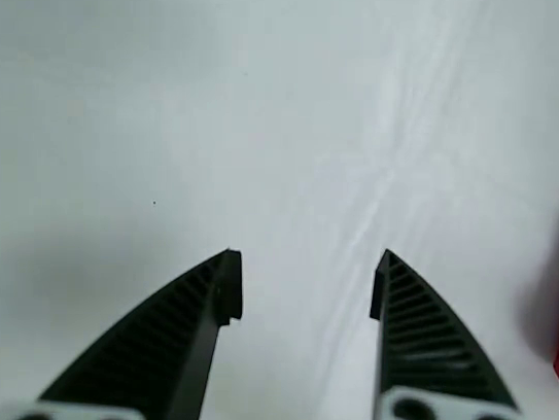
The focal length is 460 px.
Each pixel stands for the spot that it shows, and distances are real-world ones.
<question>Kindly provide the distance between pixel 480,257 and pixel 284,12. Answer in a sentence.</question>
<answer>Pixel 480,257 and pixel 284,12 sit about 152 mm from each other.</answer>
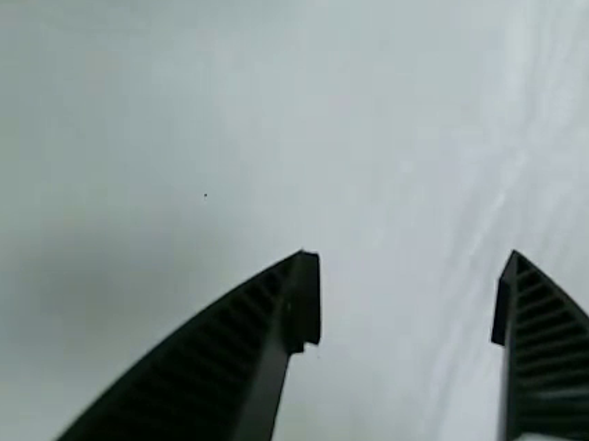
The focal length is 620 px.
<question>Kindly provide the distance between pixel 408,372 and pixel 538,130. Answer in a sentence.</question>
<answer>Pixel 408,372 and pixel 538,130 sit about 107 mm from each other.</answer>
